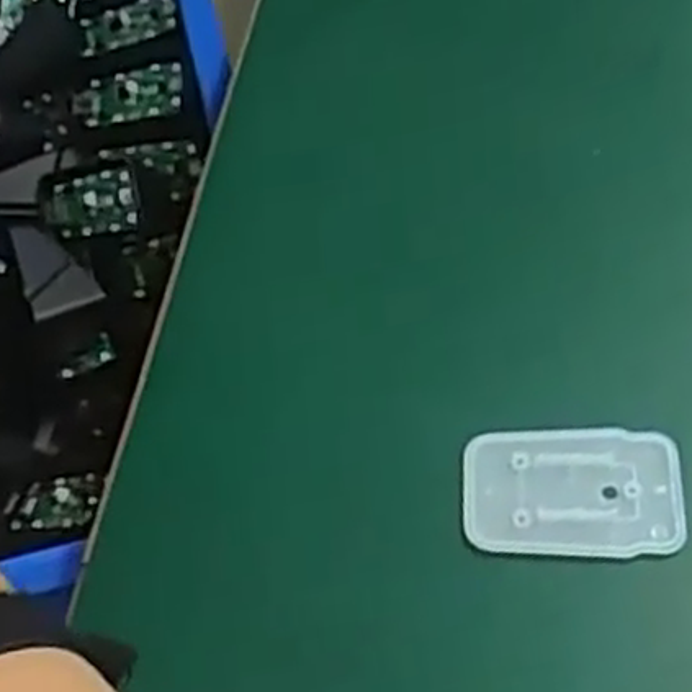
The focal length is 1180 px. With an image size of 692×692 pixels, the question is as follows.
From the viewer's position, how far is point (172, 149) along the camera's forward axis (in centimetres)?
64.0

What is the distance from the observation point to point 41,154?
650mm

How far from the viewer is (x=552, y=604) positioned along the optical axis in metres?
0.353

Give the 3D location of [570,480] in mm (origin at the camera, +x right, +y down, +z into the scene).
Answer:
(72, 43, 371)

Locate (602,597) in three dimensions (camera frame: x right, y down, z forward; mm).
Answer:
(78, 77, 353)

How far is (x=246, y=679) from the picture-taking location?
0.377 meters

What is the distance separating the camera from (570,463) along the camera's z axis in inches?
14.76

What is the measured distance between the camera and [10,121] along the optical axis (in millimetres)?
646

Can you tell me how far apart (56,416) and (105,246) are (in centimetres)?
9.4

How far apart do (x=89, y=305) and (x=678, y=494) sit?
1.192 ft

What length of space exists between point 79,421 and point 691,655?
37.1 centimetres

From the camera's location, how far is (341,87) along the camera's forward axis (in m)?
0.478

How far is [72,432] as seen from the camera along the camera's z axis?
62.1cm

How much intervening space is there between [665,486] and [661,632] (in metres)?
0.047

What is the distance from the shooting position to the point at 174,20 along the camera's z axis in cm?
66.8

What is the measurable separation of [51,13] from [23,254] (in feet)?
0.481

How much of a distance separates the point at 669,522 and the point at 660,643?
1.53 inches

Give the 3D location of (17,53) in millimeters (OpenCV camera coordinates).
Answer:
(-175, -157, 650)

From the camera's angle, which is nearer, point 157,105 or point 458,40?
point 458,40
